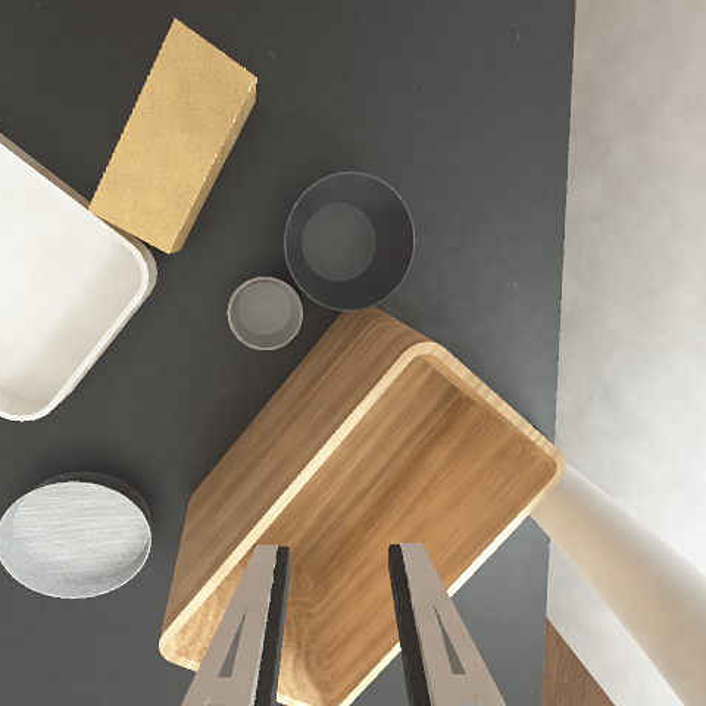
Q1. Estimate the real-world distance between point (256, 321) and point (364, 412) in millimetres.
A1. ~167 millimeters

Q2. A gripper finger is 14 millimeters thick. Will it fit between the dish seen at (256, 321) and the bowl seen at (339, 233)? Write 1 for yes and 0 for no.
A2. 0

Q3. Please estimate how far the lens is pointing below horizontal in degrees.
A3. ~68 degrees

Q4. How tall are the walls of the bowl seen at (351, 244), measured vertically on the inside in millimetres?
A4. ~44 millimeters

